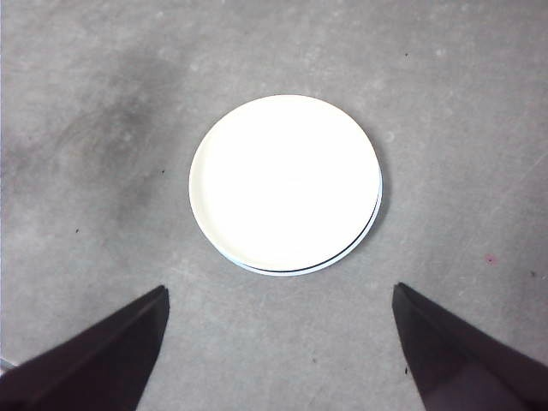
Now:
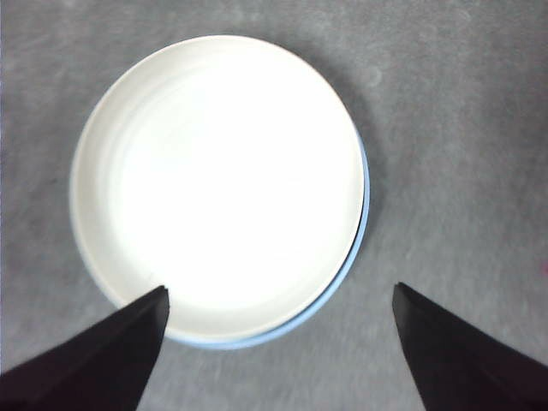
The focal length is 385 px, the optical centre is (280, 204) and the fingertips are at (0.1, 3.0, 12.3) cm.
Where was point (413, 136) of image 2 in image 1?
[411, 173]
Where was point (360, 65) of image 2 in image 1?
[381, 129]
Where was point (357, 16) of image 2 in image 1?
[382, 102]
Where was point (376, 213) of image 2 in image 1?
[383, 215]
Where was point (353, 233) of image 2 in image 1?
[365, 222]
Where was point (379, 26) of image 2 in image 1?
[395, 109]
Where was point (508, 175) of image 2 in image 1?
[468, 202]
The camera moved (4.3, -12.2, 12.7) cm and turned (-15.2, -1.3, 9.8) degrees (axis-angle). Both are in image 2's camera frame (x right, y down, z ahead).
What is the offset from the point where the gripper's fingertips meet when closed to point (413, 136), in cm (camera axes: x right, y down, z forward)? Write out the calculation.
In image 1: (411, 173)
Lens distortion: small
Corrected for the turn = (411, 173) rotated by (15.2, 1.3, -9.8) degrees = (413, 40)
Shift in y = 40 - 136 = -96 px
Pixels from centre = 40 - 204 = -164 px
Depth = (focal length × move down - pixels from centre × move ahead) / shift = (385 × (-12.2) - (-164) × 12.7) / (-96) = (-4697 - (-2082.8)) / (-96) = -2614.2 / (-96) = 27.2 cm
Right of the camera = (x - centre x) × depth / focal length = (413 - 280) × 27.2 / 385 = 9.4 cm
Down from the camera = (y - centre y) × depth / focal length = (136 - 204) × 27.2 / 385 = -4.8 cm
From the fingertips = (right, down, depth) - fingertips = (9.4, -4.8, 27.2) - (0.1, 3.0, 12.3) = (9.3, -7.8, 14.9) cm
Between the fingers? no
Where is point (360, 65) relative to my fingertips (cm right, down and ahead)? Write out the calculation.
In image 1: (381, 129)
Lens distortion: small
Corrected for the turn = (381, 129) rotated by (15.2, 1.3, -9.8) degrees = (376, -6)
Shift in y = -6 - 65 = -71 px
Pixels from centre = -6 - 204 = -210 px
Depth = (focal length × move down - pixels from centre × move ahead) / shift = (385 × (-12.2) - (-210) × 12.7) / (-71) = (-4697 - (-2667)) / (-71) = -2030 / (-71) = 28.6 cm
Right of the camera = (x - centre x) × depth / focal length = (360 - 280) × 28.6 / 385 = 5.9 cm
Down from the camera = (y - centre y) × depth / focal length = (65 - 204) × 28.6 / 385 = -10.3 cm
From the fingertips = (right, down, depth) - fingertips = (5.9, -10.3, 28.6) - (0.1, 3.0, 12.3) = (5.8, -13.3, 16.3) cm
Between the fingers? no
